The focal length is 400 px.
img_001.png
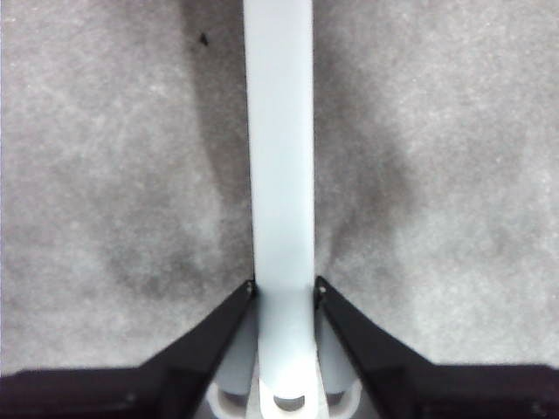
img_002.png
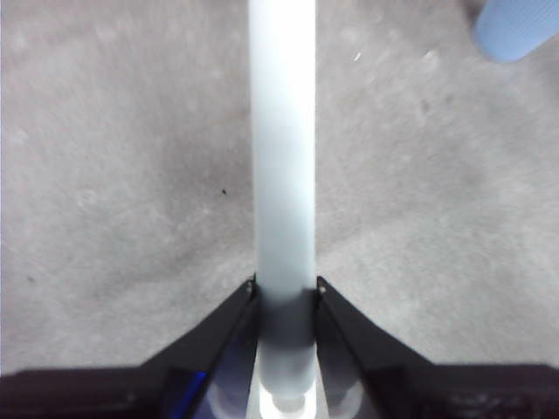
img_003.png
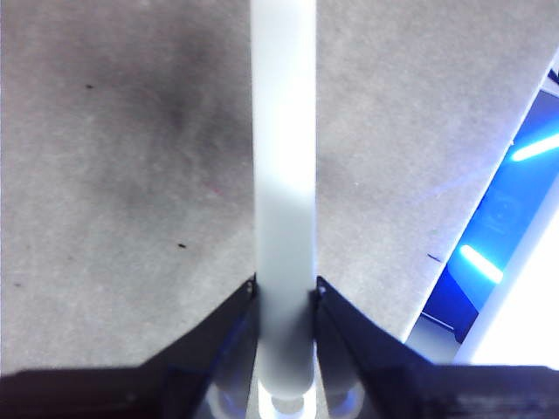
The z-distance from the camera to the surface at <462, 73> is 0.231 m.
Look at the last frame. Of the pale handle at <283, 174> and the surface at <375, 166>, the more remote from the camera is the surface at <375, 166>.
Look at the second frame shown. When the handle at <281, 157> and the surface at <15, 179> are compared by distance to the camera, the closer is the handle at <281, 157>.
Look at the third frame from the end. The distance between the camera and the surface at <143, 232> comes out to 0.133 m.
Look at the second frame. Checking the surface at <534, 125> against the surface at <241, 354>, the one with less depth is the surface at <241, 354>.
